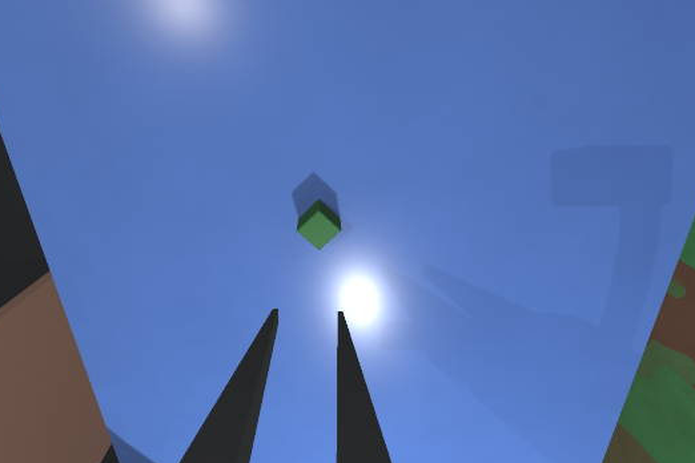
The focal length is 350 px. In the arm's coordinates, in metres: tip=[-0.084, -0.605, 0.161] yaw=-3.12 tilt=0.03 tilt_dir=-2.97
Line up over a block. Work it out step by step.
Block: pixel (318, 224)
Where the gripper would land: (314, 221)
Offset right in the image: about 0.003 m
Offset up in the image: about -0.003 m
Image right, in the arm's axes = (cos(yaw), sin(yaw)) = (cos(-3.12), sin(-3.12)) = (-1.000, -0.022)
Image up, in the arm's axes = (-sin(yaw), cos(yaw)) = (0.022, -1.000)
Move = offset right * image right + offset up * image up = 0.003 * (-1.000, -0.022) + (-0.003) * (0.022, -1.000) = (-0.003, 0.003) m
New position = tip + move = (-0.084, -0.605) + (-0.003, 0.003) = (-0.087, -0.602) m
Length of the move = sqrt((-0.003)^2 + 0.003^2) = 0.004 m
Already lined up (within 0.02 m)? 0.004 < 0.02, so yes
